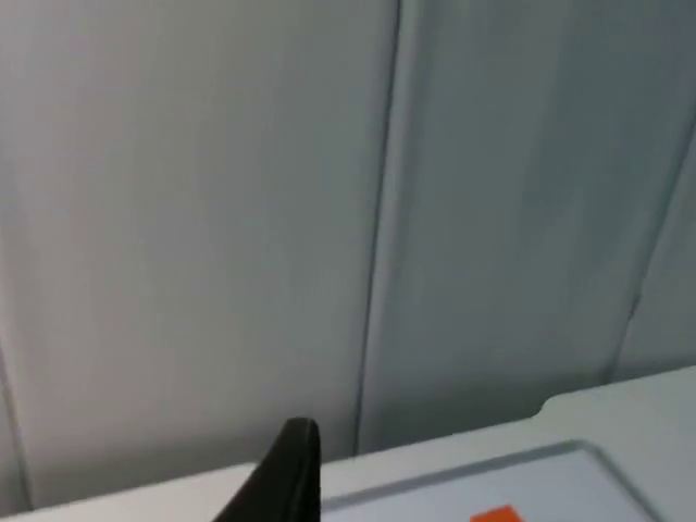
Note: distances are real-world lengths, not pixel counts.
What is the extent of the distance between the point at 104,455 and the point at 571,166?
632 millimetres

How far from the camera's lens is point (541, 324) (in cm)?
89.3

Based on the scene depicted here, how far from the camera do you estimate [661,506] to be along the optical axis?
76.5 centimetres

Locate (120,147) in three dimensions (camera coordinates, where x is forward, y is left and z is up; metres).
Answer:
(0.611, 0.210, 0.114)

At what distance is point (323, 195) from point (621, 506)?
1.574ft

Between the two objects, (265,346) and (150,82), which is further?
(265,346)

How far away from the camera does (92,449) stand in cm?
76.0

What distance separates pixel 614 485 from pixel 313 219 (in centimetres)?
46.5

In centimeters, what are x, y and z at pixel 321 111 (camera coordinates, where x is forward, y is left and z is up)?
(65.4, 2.9, 15.8)

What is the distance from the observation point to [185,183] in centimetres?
64.6

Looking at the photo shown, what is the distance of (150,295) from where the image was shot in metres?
0.691

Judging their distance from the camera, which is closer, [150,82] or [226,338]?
[150,82]

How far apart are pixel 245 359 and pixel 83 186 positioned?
26.5 centimetres

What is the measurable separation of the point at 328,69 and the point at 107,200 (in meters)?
0.243

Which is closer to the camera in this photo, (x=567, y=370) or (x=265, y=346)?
(x=265, y=346)

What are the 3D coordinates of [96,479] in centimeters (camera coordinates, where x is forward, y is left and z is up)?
(78.1, 29.6, -23.9)

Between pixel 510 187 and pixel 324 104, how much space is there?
0.815 feet

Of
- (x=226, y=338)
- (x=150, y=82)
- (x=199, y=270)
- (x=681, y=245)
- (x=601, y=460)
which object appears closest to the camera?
(x=150, y=82)

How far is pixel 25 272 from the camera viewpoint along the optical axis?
0.639 m

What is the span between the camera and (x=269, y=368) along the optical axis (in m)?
0.785

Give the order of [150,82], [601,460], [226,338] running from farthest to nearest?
1. [601,460]
2. [226,338]
3. [150,82]

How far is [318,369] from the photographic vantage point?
81.0 centimetres

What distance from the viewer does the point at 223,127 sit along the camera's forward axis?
0.632 meters
